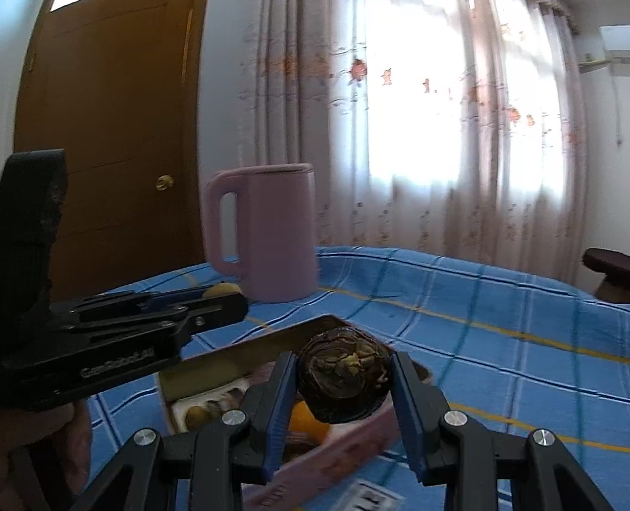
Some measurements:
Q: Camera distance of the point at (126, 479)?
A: 1.9 in
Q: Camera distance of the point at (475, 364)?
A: 11.1 in
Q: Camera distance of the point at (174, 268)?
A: 42.8 in
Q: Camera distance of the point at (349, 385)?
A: 3.9 in
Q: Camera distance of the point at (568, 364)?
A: 9.6 in
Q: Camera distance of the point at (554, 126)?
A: 56.3 in
